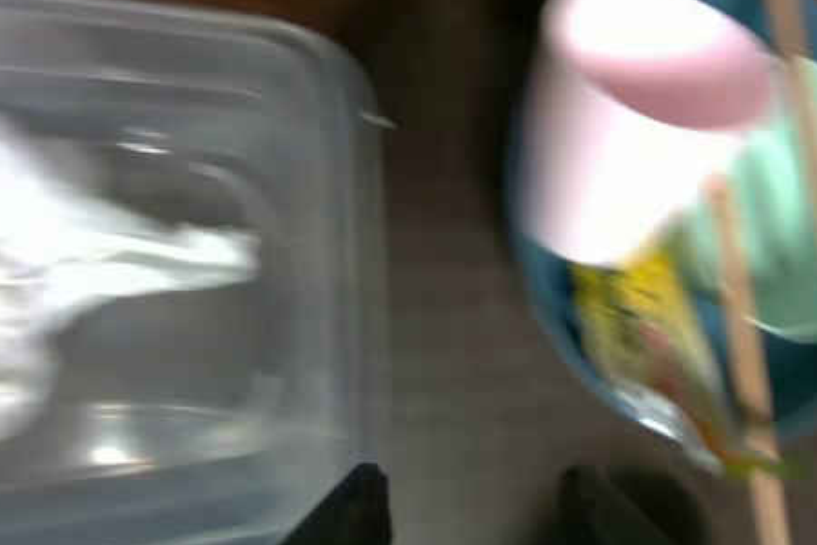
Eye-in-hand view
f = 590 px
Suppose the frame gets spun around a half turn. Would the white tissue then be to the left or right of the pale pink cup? right
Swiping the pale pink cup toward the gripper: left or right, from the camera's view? left
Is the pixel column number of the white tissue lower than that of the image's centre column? yes
